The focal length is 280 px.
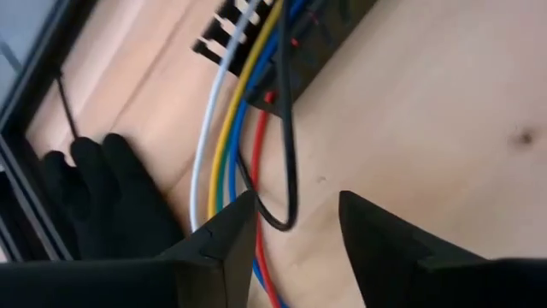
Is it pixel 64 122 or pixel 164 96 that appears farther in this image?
pixel 64 122

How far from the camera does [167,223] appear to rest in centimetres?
19.8

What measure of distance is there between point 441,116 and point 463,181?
0.04 metres

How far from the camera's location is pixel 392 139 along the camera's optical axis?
0.509 ft

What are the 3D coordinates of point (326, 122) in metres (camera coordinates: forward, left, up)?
(0.170, -0.031, 0.021)

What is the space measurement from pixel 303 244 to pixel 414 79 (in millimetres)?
115

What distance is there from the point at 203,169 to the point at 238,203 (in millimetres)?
118

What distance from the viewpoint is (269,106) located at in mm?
149

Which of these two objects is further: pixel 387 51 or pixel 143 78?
pixel 143 78

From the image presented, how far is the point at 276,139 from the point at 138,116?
126mm

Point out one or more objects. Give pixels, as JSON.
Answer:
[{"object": "cables", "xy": [224, 128]}]

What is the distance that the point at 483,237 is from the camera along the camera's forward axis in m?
0.14

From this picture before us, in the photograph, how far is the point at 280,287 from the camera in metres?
0.18

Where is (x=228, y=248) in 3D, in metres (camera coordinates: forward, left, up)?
(0.062, 0.011, -0.021)

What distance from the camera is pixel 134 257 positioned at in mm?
192

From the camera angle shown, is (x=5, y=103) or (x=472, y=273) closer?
(x=472, y=273)

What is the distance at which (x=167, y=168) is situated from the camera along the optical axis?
0.21 metres

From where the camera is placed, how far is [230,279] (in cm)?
6.3
